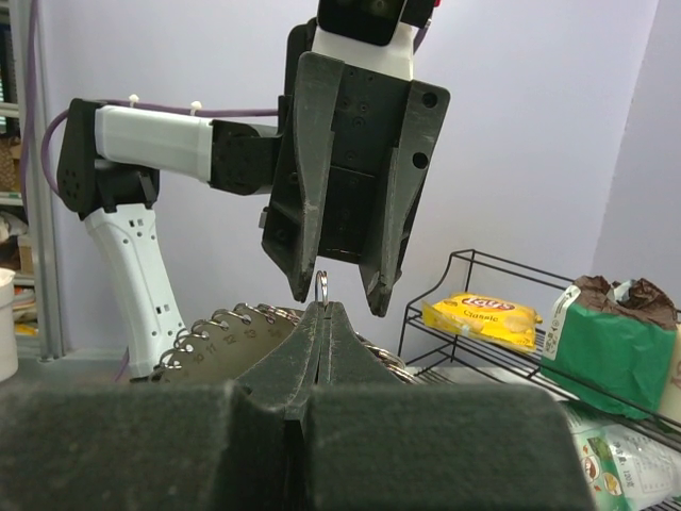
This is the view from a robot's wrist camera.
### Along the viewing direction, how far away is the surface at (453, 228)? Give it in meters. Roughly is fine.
That's 0.81 meters.

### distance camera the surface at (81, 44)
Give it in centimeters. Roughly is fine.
About 64 centimeters.

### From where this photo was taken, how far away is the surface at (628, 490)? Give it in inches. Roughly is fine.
Maybe 19 inches.

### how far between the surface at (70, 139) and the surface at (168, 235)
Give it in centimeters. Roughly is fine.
About 31 centimeters, straight-line.

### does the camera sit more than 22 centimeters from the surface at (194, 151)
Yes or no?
yes

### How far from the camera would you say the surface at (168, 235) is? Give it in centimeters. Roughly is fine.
73 centimeters or so.

